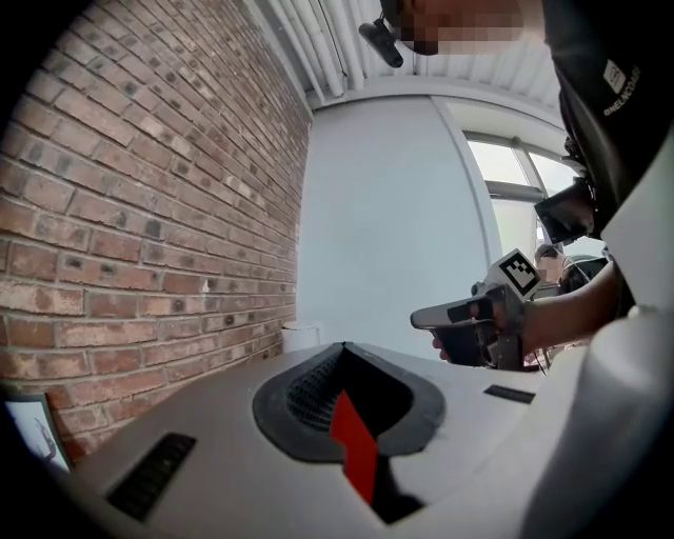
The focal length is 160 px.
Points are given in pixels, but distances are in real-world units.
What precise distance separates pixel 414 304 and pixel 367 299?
238 mm

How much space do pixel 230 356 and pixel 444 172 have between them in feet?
4.496

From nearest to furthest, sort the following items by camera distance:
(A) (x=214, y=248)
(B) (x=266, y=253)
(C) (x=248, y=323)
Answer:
1. (A) (x=214, y=248)
2. (C) (x=248, y=323)
3. (B) (x=266, y=253)

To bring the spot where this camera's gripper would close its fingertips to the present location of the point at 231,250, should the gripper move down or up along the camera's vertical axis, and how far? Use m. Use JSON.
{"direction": "up", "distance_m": 0.113}

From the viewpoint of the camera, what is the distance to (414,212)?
791mm

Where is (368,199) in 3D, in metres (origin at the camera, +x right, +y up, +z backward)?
(0.164, 0.392, -0.864)

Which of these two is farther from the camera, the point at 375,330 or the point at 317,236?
the point at 317,236

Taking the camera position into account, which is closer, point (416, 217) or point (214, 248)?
point (214, 248)

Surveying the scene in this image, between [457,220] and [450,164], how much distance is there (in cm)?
39.1

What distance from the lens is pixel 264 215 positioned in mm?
634

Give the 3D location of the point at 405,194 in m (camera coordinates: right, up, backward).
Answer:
(0.375, 0.416, -0.814)

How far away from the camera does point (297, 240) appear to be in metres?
0.913

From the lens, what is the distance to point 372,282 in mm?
799

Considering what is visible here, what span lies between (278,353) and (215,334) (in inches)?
14.74

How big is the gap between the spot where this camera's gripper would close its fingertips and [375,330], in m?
0.725

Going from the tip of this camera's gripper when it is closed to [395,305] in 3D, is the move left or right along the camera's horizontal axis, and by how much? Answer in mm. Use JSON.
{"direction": "right", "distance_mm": 270}

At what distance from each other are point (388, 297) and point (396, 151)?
917mm

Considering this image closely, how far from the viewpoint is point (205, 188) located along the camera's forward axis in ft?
1.185

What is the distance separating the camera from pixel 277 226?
2.379ft

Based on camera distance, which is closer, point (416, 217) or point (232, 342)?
point (232, 342)

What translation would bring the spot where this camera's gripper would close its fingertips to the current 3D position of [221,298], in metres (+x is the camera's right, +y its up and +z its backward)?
(-0.377, -0.043, -0.321)

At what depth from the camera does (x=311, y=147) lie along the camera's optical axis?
40.52 inches

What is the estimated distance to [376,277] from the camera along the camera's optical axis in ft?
2.615

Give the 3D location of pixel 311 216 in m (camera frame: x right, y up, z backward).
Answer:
(-0.171, 0.314, -0.935)

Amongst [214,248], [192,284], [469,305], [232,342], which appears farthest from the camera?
[232,342]

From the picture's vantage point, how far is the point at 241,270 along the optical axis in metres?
0.517

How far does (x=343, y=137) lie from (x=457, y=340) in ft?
4.363
